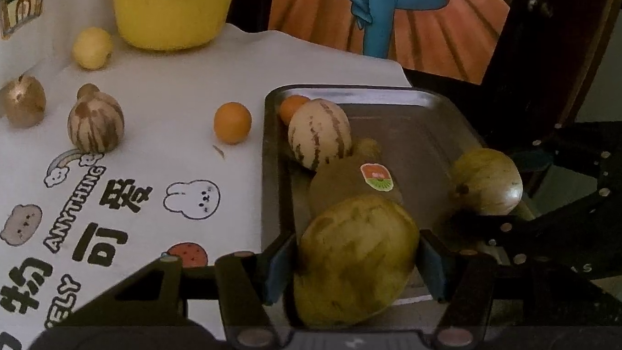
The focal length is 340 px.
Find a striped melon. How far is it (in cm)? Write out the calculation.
Location: (320, 137)
Edge pixels: (290, 146), (348, 119)
Apparent size = √((348 − 290)² + (146 − 119)²) = 64 px
Actual size ≈ 4.8 cm
Distance from the camera = focal length × actual size ÷ apparent size = 340 × 4.8 ÷ 64 = 25.5 cm
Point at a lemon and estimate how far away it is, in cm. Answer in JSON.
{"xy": [90, 52], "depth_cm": 30.6}
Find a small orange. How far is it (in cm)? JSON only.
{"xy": [233, 120], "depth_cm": 26.3}
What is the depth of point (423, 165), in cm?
30.3
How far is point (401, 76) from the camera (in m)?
0.52
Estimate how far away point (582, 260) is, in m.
0.13
